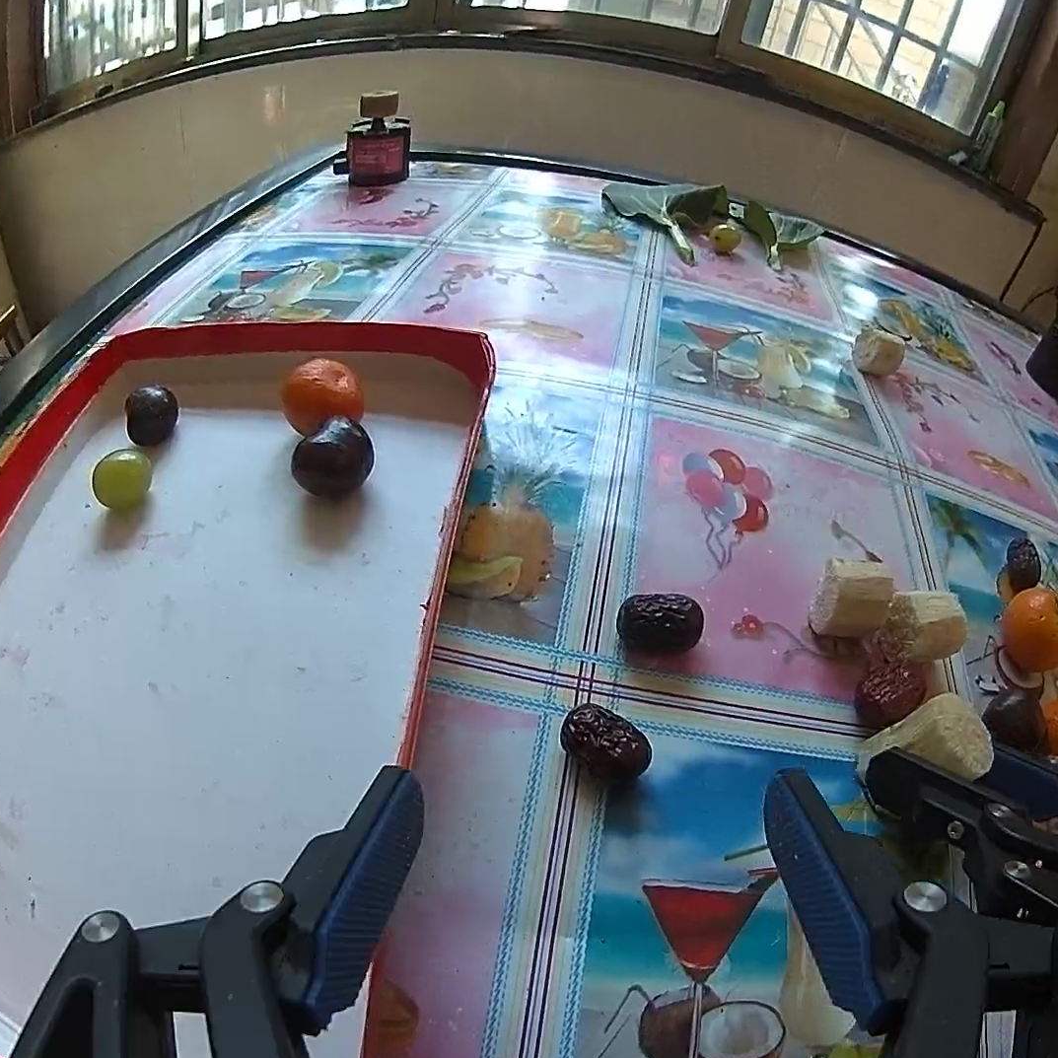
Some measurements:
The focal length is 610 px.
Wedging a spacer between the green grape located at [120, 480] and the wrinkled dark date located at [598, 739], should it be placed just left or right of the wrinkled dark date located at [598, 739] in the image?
left
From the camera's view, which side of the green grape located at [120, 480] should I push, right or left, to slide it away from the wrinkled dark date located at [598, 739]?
right
